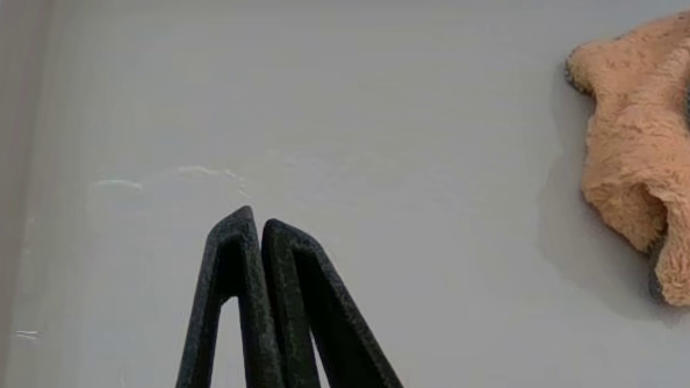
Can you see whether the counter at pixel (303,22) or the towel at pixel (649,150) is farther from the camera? Of the counter at pixel (303,22) and the towel at pixel (649,150), the one farther from the camera is the counter.
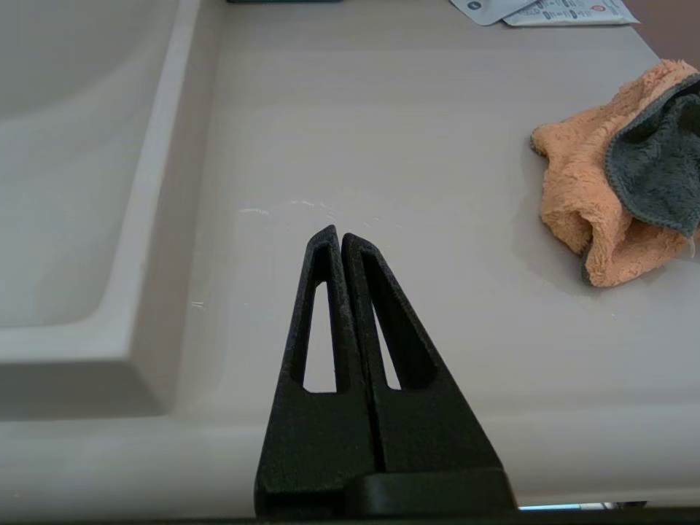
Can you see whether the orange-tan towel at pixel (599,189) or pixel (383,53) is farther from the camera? Of the orange-tan towel at pixel (599,189) and pixel (383,53), the one farther from the camera is pixel (383,53).
